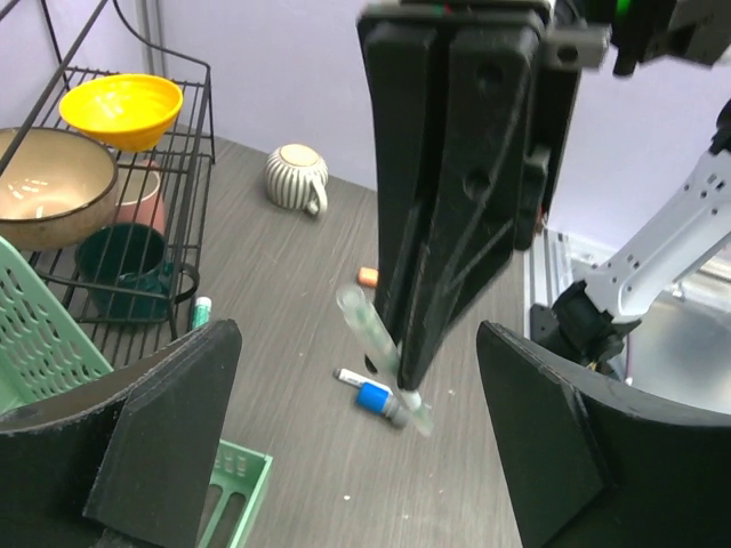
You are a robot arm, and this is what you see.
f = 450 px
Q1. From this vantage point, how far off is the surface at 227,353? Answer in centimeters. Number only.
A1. 13.6

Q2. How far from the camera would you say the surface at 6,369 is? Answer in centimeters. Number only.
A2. 38.4

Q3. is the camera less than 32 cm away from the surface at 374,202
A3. No

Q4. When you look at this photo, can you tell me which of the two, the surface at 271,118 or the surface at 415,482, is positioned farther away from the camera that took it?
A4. surface at 271,118

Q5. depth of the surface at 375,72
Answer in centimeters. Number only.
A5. 14.4

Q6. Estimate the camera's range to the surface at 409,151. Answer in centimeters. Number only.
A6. 15.2

